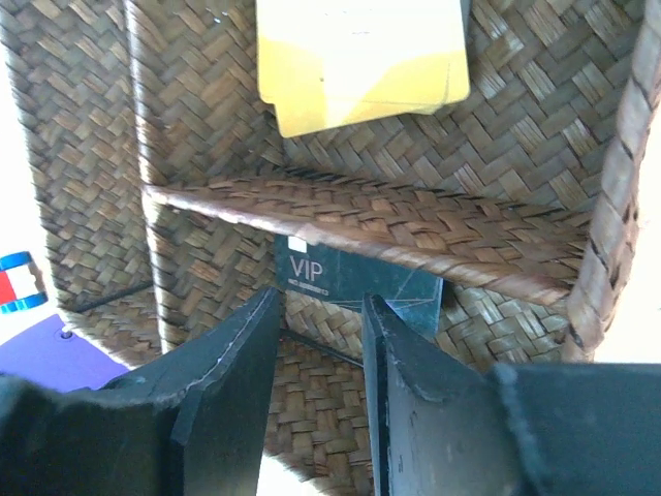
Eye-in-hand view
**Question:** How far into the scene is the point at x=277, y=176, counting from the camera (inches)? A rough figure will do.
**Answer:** about 8 inches

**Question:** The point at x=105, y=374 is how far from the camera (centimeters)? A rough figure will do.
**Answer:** about 36 centimeters

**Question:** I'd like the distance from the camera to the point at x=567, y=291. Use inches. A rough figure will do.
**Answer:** about 4 inches

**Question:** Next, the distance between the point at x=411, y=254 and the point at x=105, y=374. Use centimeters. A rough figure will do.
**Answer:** about 34 centimeters

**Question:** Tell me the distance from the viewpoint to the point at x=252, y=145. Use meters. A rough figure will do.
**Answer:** about 0.21 meters

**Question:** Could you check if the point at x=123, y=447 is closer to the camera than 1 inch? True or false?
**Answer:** false

